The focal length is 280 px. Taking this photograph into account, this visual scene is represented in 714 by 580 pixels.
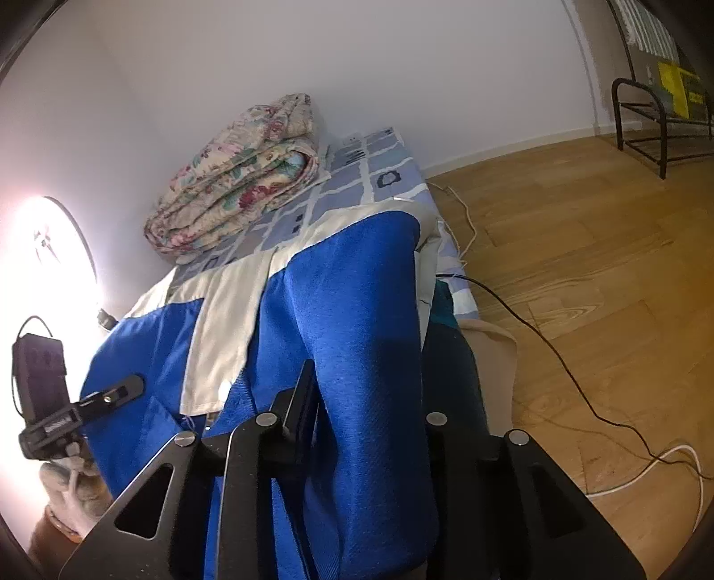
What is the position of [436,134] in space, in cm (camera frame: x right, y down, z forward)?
(39.4, -77.1, 109.2)

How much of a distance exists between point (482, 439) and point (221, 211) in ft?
3.113

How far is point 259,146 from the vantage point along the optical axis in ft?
2.352

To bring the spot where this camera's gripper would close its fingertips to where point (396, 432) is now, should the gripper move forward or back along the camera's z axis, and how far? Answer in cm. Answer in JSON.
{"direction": "back", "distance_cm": 6.0}

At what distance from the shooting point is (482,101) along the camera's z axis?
94.2cm

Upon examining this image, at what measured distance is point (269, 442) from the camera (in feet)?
0.228

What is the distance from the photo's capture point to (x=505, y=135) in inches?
41.01

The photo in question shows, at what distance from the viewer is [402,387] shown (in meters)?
0.079

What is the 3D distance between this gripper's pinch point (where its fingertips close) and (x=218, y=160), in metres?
0.852

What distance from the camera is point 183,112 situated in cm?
94.7

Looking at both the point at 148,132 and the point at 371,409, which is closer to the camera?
the point at 371,409

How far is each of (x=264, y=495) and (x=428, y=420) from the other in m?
0.052

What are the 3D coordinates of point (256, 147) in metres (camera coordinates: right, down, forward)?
(-0.292, -0.458, 0.714)

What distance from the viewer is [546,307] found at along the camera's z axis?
470 mm

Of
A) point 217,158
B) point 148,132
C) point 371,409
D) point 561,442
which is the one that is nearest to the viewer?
point 371,409

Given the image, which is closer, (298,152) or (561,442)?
(561,442)

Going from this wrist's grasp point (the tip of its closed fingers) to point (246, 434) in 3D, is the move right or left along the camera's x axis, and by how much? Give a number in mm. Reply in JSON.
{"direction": "left", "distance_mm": 32}

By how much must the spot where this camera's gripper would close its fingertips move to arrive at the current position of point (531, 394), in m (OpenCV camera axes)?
(0.300, 0.127, 0.244)

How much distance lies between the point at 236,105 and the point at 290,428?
140.7 cm

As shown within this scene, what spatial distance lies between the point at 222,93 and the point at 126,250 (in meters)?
0.837

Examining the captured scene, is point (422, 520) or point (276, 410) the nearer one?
point (422, 520)

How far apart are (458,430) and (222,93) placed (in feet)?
4.805

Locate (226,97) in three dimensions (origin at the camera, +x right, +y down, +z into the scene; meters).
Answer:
(-0.594, -0.946, 0.938)

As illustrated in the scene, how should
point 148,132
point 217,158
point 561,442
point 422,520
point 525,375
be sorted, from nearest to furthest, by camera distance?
1. point 422,520
2. point 561,442
3. point 525,375
4. point 217,158
5. point 148,132

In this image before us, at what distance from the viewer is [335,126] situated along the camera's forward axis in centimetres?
108.7

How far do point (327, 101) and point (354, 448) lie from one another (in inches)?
51.79

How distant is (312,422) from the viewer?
84 millimetres
